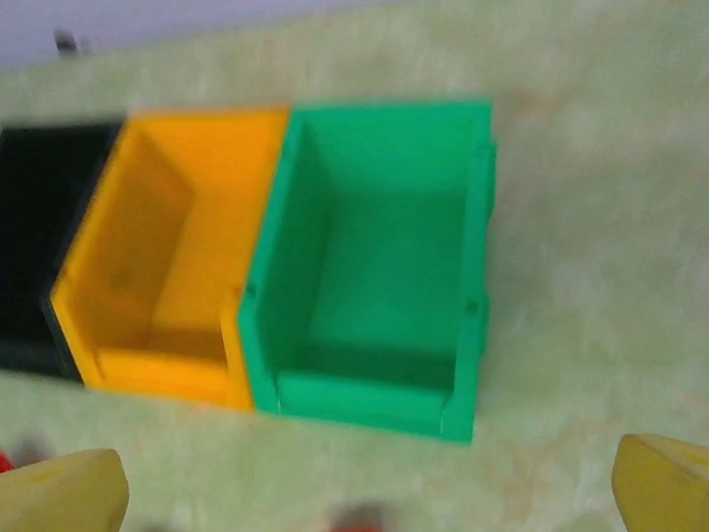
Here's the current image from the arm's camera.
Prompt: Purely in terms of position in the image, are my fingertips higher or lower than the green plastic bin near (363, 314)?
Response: lower

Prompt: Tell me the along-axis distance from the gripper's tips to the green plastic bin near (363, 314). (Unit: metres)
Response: about 0.210 m

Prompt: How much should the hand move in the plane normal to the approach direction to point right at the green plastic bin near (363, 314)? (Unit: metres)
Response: 0.002 m to the right; 0.087 m down

